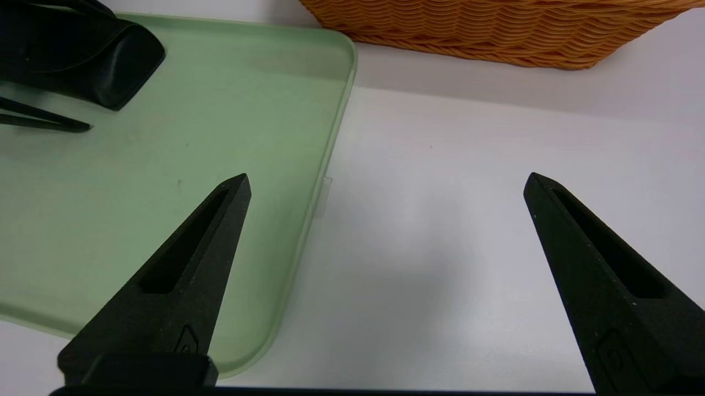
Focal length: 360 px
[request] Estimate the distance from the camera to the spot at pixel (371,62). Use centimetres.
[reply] Its depth is about 29.7 cm.
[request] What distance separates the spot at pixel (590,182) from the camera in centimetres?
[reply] Depth: 23.4 cm.
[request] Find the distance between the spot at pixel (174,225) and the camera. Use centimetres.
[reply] Around 25.0 cm.
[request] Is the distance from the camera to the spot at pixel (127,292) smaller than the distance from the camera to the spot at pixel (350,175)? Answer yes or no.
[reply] yes
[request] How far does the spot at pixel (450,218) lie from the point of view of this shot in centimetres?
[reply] The depth is 23.3 cm.
